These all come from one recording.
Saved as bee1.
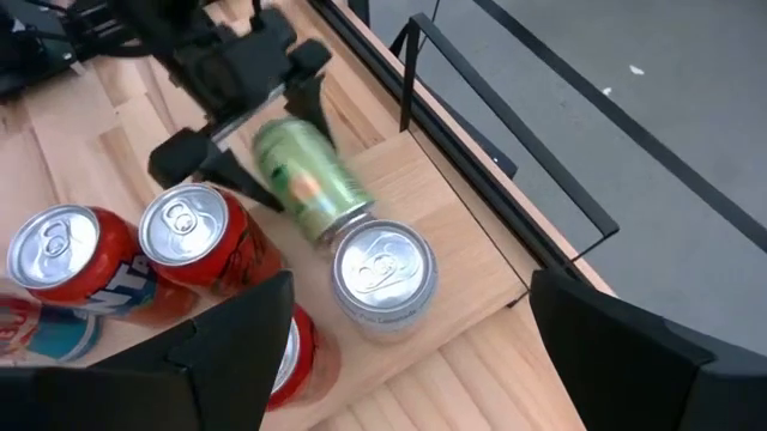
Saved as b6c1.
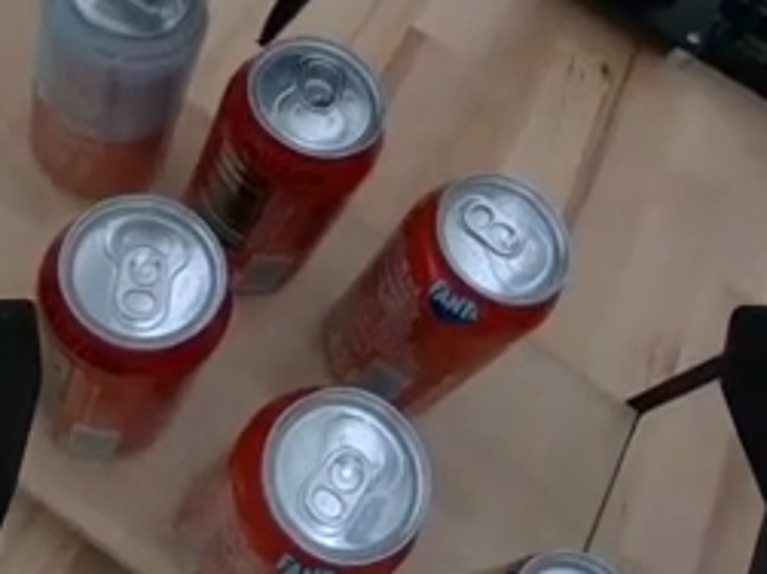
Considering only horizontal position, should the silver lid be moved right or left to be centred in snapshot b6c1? Right
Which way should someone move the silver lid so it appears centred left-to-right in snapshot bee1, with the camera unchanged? Right
